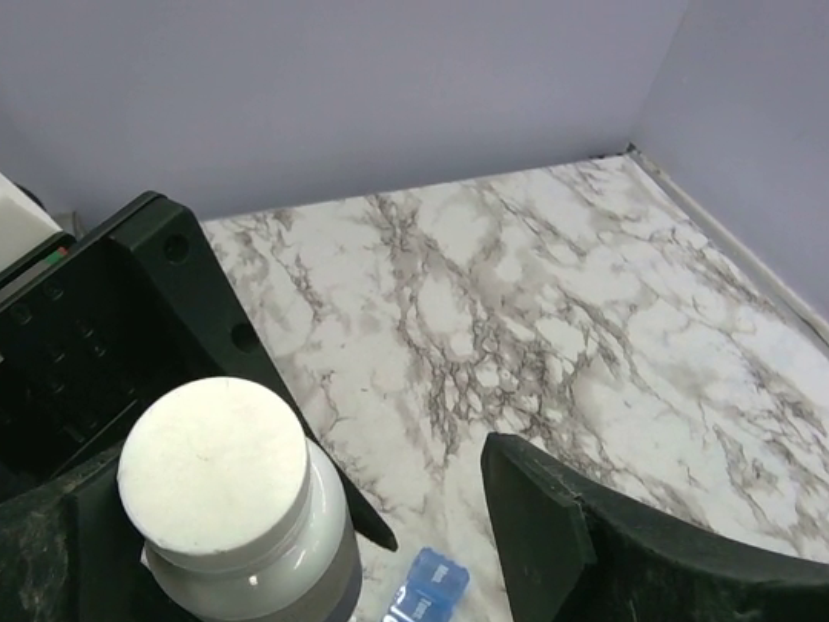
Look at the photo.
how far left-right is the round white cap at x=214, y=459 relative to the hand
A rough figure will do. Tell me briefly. 2 cm to the left, approximately.
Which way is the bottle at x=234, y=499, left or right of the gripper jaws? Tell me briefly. Left, as far as I can tell.
